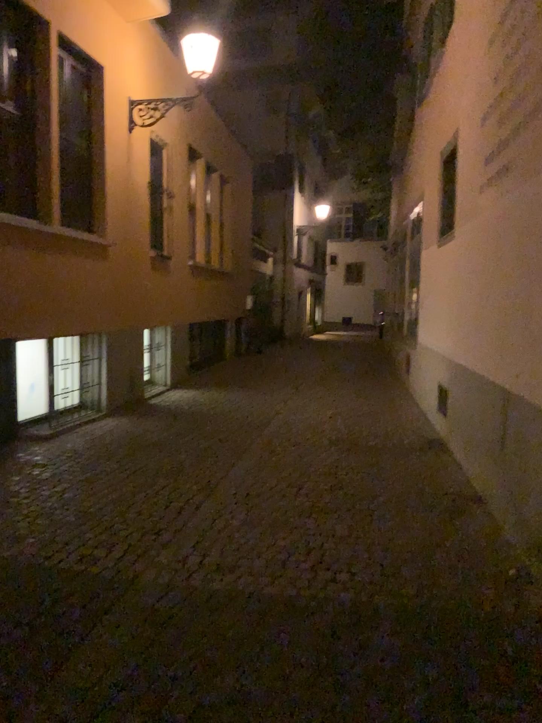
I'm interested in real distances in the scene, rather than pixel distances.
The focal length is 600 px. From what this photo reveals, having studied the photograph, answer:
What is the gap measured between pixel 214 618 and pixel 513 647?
1355 millimetres

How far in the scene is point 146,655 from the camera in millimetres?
2596

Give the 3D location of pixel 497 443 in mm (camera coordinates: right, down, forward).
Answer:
(1528, 604, 4043)

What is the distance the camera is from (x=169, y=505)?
4.36m

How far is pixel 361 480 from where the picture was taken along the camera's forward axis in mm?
4984

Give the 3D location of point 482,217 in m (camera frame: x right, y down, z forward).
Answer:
(1.57, -1.00, 4.43)

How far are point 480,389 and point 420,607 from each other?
1.93 m

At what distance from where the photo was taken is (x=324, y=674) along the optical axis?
2439mm

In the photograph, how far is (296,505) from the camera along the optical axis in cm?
440

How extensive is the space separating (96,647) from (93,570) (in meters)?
0.75

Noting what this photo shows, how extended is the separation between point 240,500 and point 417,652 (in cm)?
211

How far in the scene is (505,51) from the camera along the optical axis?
3.98m

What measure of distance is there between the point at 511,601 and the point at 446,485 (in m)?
1.87

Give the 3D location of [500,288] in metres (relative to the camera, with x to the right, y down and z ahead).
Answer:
(1.55, -0.44, 4.04)

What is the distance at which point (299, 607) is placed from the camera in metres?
3.00

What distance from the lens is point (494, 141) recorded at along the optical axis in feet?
13.7

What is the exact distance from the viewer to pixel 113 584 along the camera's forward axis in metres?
3.21
